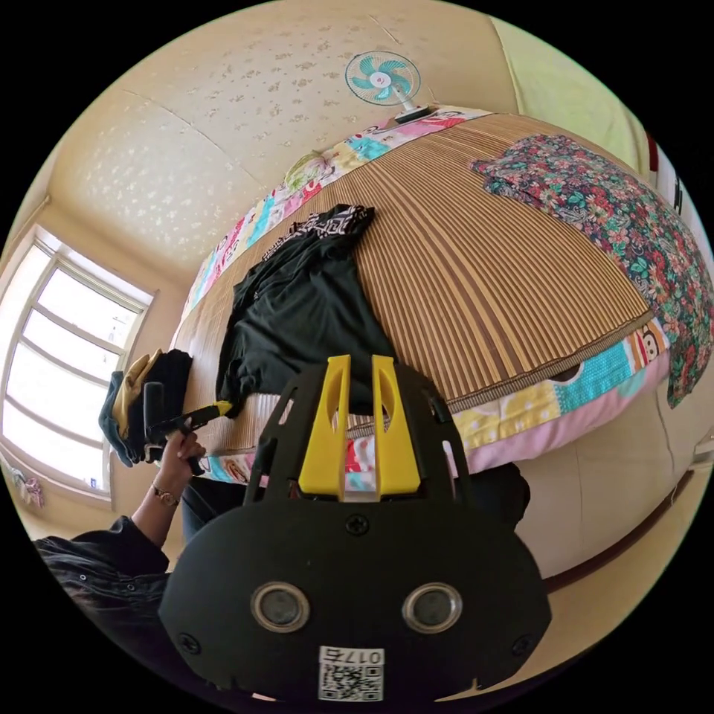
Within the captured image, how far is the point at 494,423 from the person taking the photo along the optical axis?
18.9 centimetres

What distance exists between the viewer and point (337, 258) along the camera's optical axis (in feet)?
1.36

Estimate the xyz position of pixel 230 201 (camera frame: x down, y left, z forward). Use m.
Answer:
(-1.402, 1.085, 1.268)

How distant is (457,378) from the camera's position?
0.738 feet

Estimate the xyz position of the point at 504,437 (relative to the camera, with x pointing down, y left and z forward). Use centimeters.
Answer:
(8.0, -16.1, 18.2)

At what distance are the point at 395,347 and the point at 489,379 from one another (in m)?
0.13

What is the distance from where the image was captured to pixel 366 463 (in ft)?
0.85

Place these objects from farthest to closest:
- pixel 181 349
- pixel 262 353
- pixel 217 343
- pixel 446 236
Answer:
pixel 181 349, pixel 217 343, pixel 262 353, pixel 446 236

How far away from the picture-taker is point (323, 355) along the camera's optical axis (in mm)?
342

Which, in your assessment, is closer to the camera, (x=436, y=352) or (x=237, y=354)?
(x=436, y=352)

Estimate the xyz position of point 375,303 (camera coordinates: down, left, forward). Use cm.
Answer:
(-9.7, -3.3, 32.9)

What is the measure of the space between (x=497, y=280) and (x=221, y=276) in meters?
1.33

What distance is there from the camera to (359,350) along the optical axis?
0.996ft

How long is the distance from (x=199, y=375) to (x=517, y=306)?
97.2cm

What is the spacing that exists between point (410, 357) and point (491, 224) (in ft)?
0.89

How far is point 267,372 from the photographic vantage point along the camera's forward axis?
0.41 metres

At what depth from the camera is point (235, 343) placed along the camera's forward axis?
560 millimetres

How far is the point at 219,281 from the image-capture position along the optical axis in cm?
100.8

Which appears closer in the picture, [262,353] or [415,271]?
[415,271]

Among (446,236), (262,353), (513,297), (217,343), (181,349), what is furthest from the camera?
(181,349)

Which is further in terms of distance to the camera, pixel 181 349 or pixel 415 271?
pixel 181 349

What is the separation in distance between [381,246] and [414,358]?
25.5cm

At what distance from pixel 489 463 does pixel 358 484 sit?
0.18m
